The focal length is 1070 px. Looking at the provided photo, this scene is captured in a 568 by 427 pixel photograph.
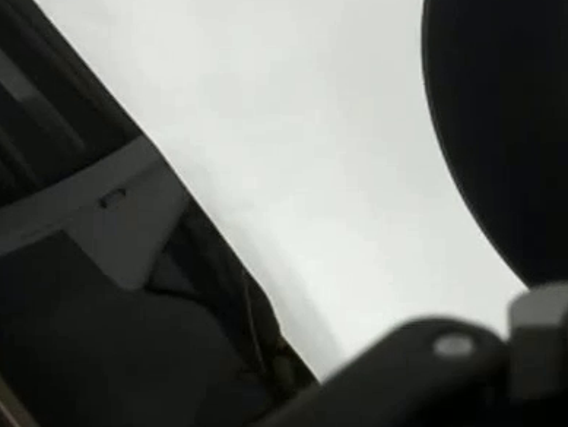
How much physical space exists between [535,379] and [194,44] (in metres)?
0.418

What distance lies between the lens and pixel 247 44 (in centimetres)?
49.5

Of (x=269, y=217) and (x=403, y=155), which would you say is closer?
(x=403, y=155)

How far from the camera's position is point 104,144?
1.329 meters

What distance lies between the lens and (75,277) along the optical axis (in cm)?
197.5

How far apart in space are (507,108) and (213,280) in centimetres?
178.8

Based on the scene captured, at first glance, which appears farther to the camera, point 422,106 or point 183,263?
point 183,263

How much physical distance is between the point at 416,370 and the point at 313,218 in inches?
16.28

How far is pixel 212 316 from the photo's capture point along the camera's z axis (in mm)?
2144

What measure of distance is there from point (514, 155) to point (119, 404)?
5.498ft

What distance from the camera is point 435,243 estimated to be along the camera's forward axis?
0.470 meters

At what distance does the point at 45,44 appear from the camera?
136.7cm

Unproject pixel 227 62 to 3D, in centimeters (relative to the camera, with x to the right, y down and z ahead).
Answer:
(-2.4, -6.9, 51.2)

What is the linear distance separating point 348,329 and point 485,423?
0.436 meters

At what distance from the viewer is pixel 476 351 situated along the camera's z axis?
4.59 inches

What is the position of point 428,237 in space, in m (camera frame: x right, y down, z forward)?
(0.063, 0.011, 0.471)

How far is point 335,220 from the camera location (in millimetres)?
514

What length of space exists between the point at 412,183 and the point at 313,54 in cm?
6.9

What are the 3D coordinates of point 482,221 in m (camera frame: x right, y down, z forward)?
(0.063, 0.003, 0.339)

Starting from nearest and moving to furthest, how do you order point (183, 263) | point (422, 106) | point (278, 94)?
point (422, 106), point (278, 94), point (183, 263)

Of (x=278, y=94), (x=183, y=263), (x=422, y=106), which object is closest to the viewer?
(x=422, y=106)

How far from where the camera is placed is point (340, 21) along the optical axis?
1.462 ft
